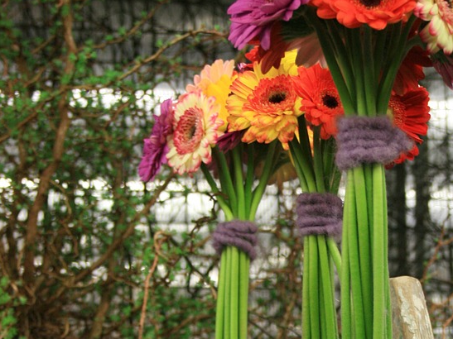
The distance between the lens and the bundle of stems @ (234, 281) is 189 centimetres.
The photo places the purple yarn wrap @ (368, 141) at a depth of 149 centimetres.
From where the picture was taken, the gerbera bouquet @ (382, 122) is about 149 centimetres away.
The estimated distance from the bundle of stems @ (234, 281) to the gerbera bouquet @ (382, 122) is 44 centimetres.
The estimated distance from pixel (360, 29) to the purple yarn wrap @ (368, 141) is 10 centimetres.
The camera sees pixel (402, 11) at a depth of 147 centimetres.
The distance from the camera to pixel (360, 29) is 150 centimetres.
Pixel (383, 17) appears at a camera distance of 146 centimetres.
